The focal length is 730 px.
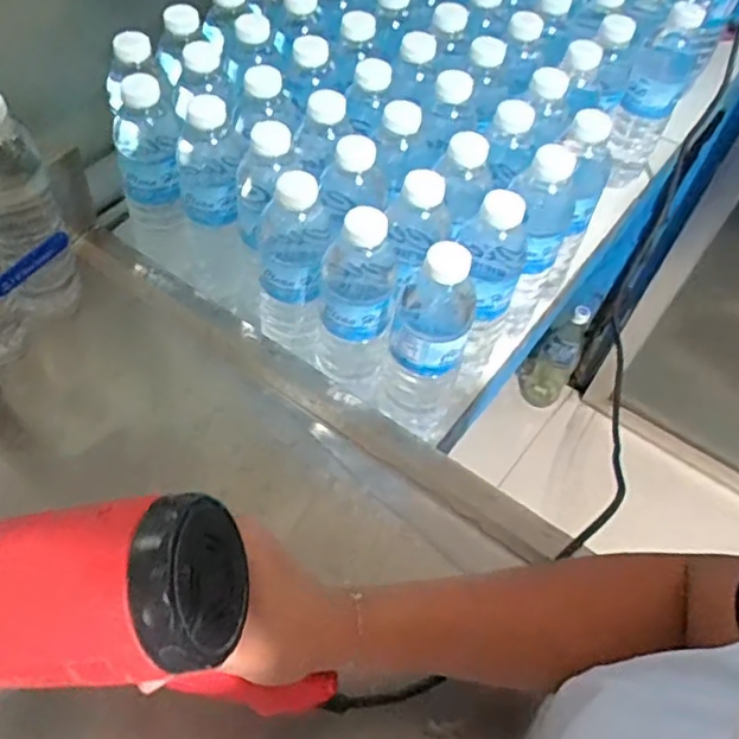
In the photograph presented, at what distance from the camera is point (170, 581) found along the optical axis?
10.82 inches

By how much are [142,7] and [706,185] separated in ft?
3.58

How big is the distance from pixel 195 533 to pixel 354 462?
11.80 inches

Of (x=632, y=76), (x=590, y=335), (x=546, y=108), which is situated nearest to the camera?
(x=546, y=108)

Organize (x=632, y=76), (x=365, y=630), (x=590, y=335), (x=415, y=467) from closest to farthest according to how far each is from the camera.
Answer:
(x=365, y=630) → (x=415, y=467) → (x=632, y=76) → (x=590, y=335)

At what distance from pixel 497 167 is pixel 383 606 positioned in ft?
1.45

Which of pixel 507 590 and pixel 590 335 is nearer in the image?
pixel 507 590

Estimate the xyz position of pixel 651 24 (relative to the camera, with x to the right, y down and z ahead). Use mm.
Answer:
(297, -365, 789)

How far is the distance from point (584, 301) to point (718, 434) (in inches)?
20.89

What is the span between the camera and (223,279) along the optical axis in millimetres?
720

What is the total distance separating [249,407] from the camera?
63.3cm

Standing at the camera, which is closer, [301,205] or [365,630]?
[365,630]

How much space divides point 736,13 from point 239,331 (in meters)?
0.80

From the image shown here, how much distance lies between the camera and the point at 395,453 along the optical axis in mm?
602

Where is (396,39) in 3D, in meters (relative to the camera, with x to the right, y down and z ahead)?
(0.027, -0.340, 0.755)

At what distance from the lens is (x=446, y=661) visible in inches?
16.08

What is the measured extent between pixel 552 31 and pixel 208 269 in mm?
431

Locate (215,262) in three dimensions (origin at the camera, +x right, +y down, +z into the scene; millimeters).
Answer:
(-152, -105, 710)

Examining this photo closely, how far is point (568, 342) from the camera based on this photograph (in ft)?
5.18

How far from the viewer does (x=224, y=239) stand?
691 millimetres

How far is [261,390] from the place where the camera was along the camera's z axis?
638 millimetres

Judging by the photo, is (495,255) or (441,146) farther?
(441,146)

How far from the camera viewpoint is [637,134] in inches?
32.47
